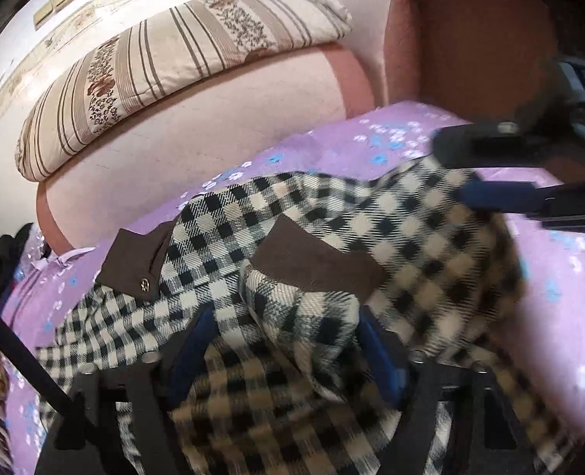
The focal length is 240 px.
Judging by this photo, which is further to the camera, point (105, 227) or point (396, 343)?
point (105, 227)

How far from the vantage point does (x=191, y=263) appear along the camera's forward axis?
0.180 metres

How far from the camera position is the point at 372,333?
0.286ft

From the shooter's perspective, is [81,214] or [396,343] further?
[81,214]

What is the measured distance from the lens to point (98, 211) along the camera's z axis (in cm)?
31.2

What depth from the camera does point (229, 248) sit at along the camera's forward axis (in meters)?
0.187

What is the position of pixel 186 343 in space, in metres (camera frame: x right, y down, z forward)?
(-0.040, 0.040, 0.078)

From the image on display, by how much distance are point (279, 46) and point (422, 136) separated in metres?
0.270

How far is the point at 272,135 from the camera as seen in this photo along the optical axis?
1.208ft

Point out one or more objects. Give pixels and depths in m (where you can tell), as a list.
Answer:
- bunched sleeve [306, 317]
- brown collar [132, 267]
- brown cuff [317, 267]
- black-and-cream checked coat [421, 236]
- purple floral cover [548, 336]
- striped cushion [163, 66]: 0.245 m

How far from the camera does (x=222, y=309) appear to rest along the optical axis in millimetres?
157

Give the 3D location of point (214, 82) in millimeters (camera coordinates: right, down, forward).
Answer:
(-118, -242, 298)

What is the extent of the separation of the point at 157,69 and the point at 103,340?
0.356m

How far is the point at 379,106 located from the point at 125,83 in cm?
47.0

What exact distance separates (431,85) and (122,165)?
0.637m

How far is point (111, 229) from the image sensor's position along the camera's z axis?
0.334m

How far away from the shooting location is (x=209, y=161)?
350mm

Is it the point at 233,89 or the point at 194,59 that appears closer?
the point at 194,59
